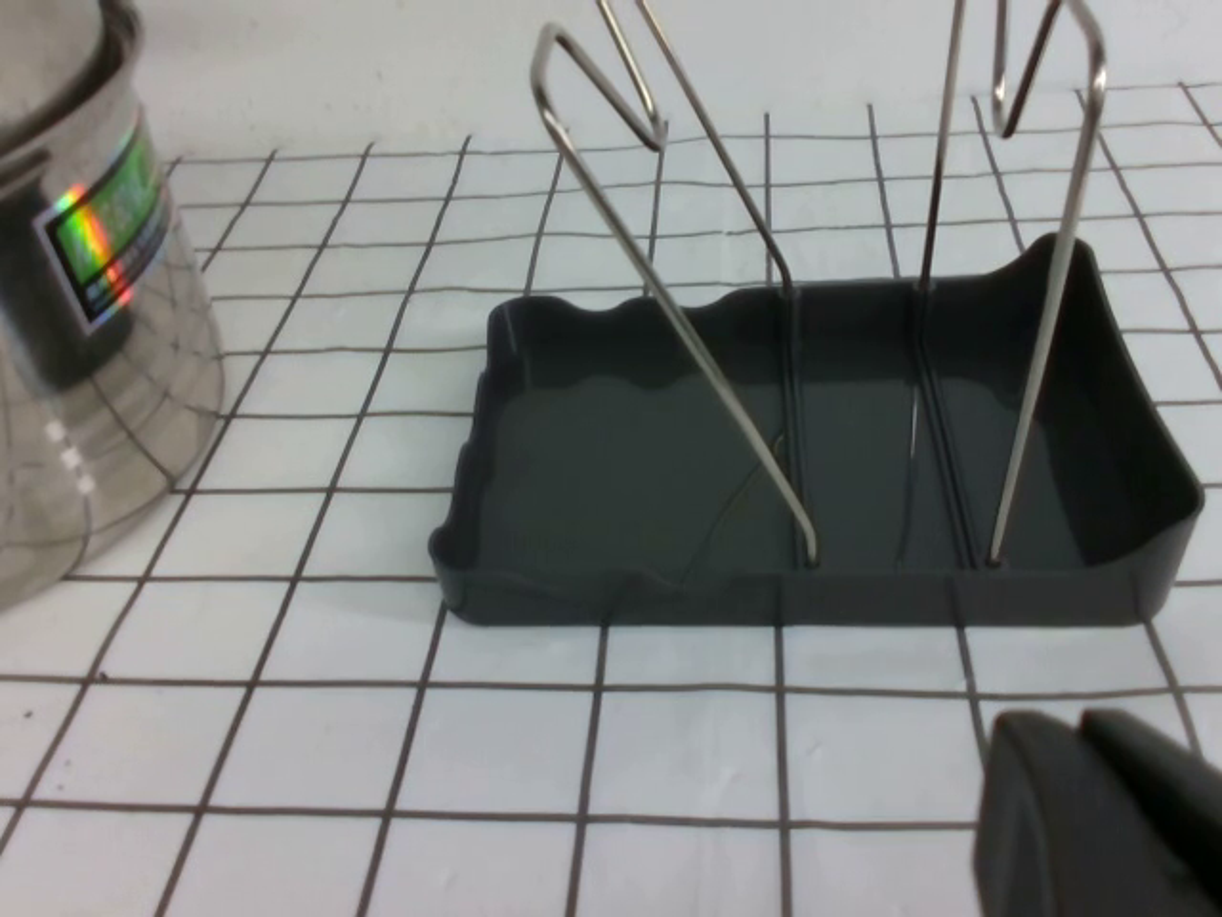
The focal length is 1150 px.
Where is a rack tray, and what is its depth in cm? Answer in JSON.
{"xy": [631, 478], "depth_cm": 38.2}
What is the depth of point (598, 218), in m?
0.51
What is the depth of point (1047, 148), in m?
0.52
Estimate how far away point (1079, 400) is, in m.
0.39
